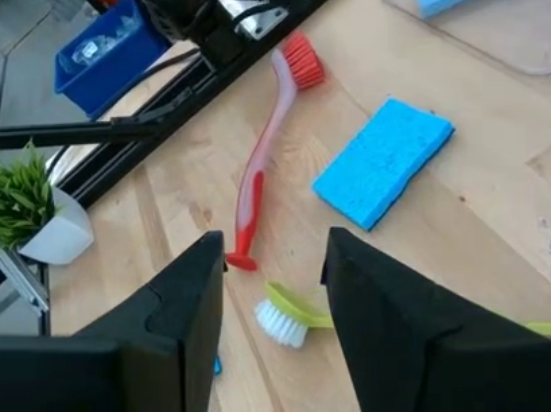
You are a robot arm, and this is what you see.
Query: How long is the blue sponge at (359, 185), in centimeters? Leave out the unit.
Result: 10.0
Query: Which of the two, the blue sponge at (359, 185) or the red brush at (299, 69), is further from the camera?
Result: red brush
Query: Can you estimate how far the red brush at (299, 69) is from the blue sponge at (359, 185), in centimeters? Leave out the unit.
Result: 15.6
